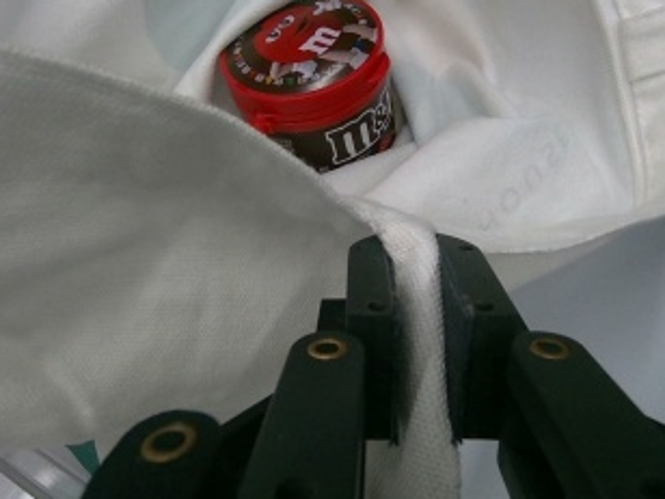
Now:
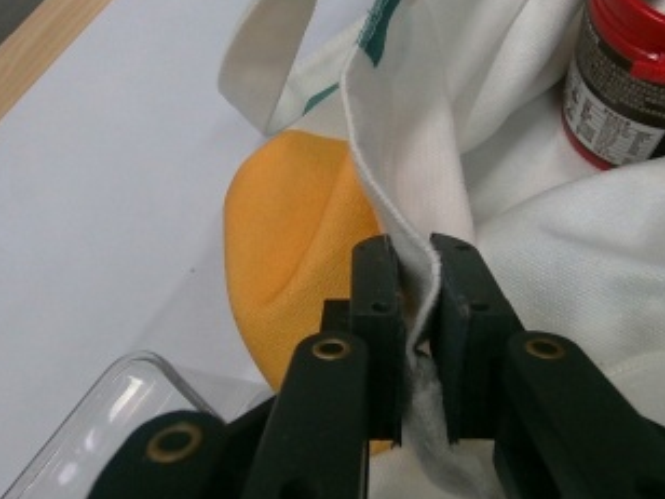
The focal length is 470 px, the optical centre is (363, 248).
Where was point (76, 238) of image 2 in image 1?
out of view
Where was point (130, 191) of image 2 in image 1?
out of view
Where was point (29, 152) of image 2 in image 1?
out of view
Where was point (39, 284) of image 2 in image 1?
out of view
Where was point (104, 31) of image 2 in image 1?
out of view
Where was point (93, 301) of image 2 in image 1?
out of view
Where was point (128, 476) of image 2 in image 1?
on the gripper
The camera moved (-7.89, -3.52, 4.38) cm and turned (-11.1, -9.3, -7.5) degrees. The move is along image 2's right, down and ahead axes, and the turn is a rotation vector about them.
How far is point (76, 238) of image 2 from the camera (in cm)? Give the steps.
Same point in image 1: out of view, so can't triangulate
Depth ≈ 23.0 cm
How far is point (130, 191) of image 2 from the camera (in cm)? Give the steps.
Same point in image 1: out of view, so can't triangulate
Depth ≈ 23.2 cm
